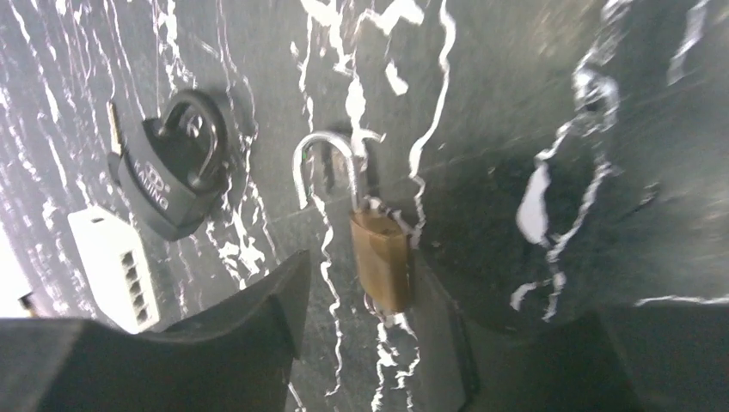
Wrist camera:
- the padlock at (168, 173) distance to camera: 8 in
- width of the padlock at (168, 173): 2 in
